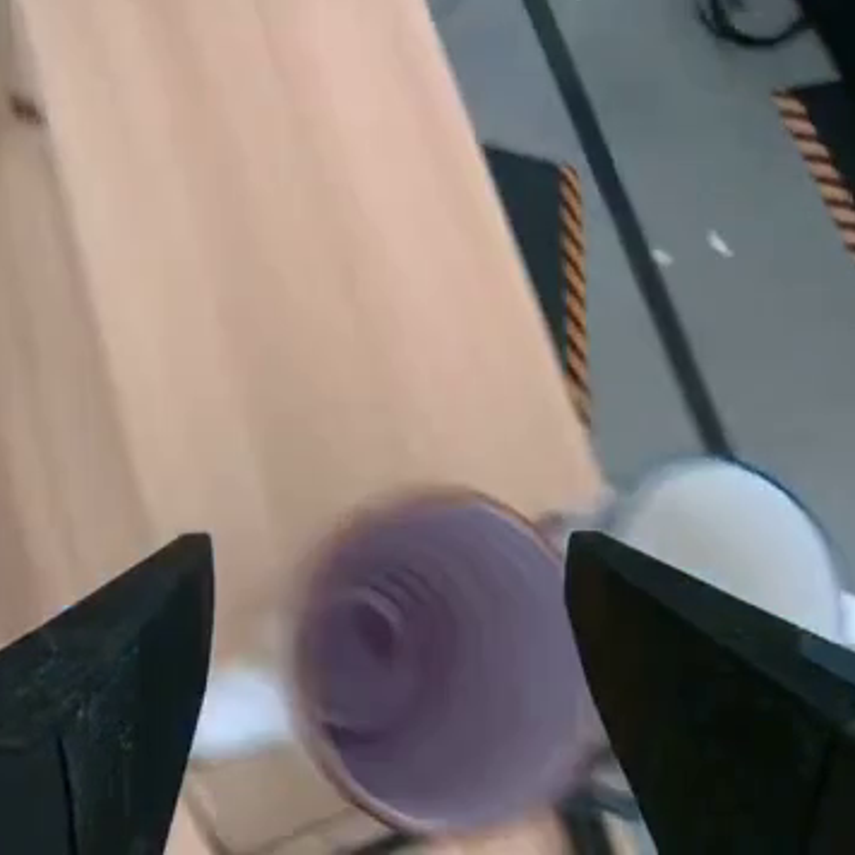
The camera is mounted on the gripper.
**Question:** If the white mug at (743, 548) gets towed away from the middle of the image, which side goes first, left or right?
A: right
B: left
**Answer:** A

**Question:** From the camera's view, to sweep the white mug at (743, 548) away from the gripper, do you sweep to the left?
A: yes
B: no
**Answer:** B

